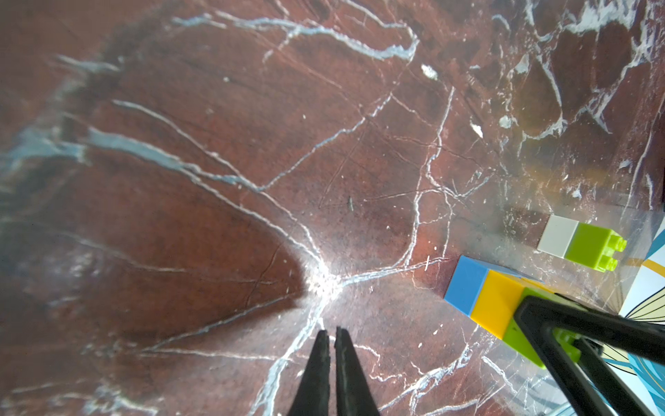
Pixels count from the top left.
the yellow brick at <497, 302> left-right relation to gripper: Right.
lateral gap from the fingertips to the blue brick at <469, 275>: Right by 9.1 cm.
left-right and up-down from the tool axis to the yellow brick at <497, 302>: Right by 10.2 cm / down by 2.5 cm.
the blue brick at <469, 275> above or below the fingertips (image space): Above.
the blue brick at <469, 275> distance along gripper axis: 5.5 cm.
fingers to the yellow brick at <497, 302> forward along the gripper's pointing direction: 4.0 cm.
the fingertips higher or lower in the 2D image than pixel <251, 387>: Higher.
